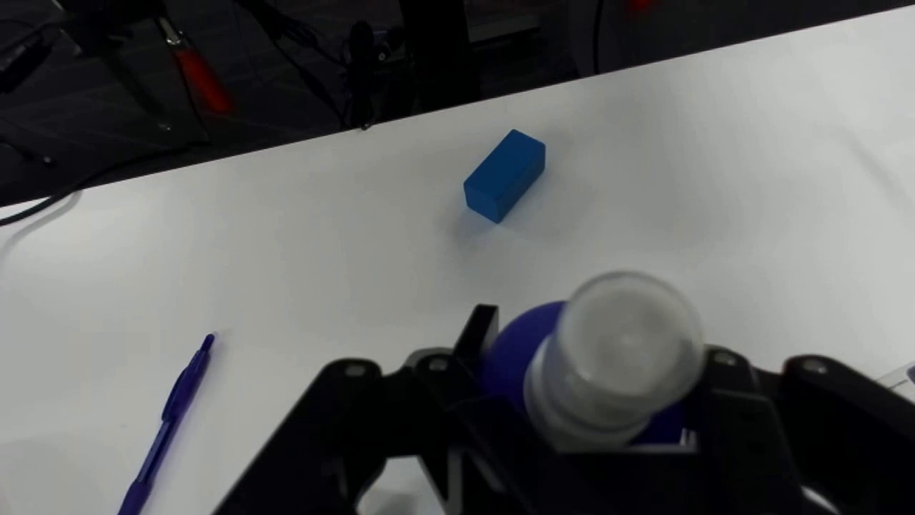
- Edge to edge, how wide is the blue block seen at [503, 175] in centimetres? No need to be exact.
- 4 cm wide.
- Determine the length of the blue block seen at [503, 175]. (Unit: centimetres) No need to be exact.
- It's 7 cm long.
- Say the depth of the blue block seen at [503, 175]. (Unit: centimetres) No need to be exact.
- Somewhere near 37 cm.
